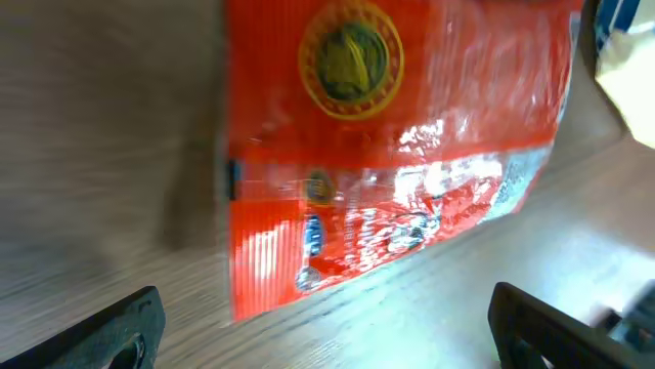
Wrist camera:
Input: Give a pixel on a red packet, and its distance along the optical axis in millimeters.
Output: <398, 144>, 105 millimetres
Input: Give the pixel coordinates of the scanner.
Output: This photo doesn't show any scanner.
